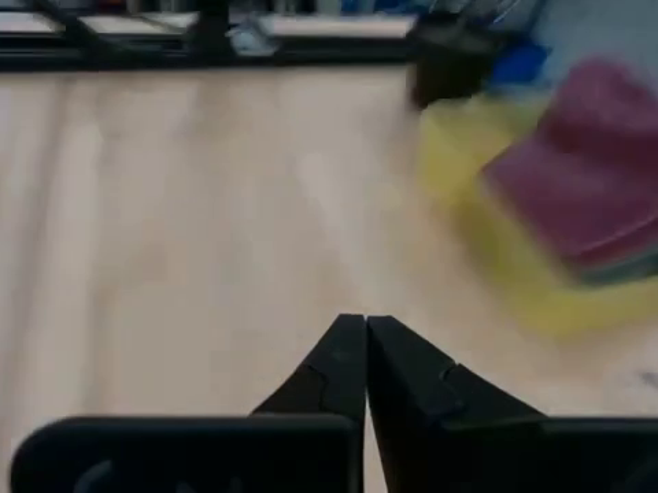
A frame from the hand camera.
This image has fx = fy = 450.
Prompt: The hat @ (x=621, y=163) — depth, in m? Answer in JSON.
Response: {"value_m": 0.343}

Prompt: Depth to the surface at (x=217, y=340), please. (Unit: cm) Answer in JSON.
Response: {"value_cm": 31.7}

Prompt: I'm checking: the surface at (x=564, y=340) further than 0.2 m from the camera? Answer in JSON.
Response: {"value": true}

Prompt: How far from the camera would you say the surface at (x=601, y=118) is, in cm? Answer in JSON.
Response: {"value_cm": 34.2}

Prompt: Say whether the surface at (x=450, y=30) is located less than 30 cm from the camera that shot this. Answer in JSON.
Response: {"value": false}

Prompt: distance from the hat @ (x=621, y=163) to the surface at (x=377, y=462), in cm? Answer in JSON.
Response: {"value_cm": 28.5}

